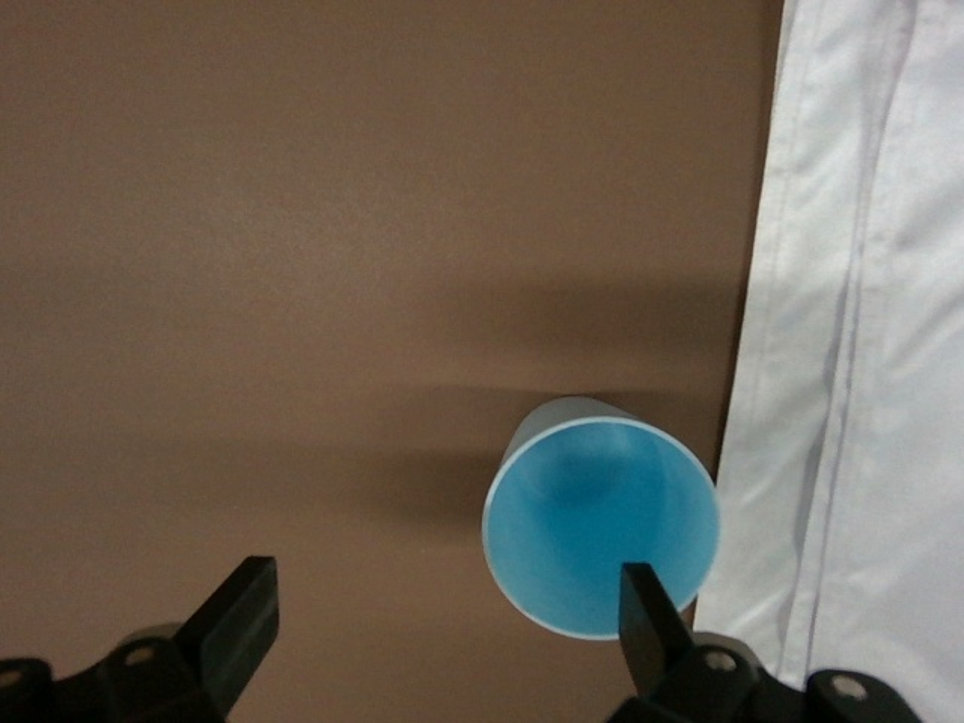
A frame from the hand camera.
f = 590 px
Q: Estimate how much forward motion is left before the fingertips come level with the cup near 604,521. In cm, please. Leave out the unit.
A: 9.1
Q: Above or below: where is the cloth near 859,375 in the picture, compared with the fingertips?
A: above
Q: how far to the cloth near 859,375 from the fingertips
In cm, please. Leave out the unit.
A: 20.5
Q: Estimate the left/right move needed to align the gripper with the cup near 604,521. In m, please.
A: 0.062 right
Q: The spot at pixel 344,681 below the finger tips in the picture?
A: yes
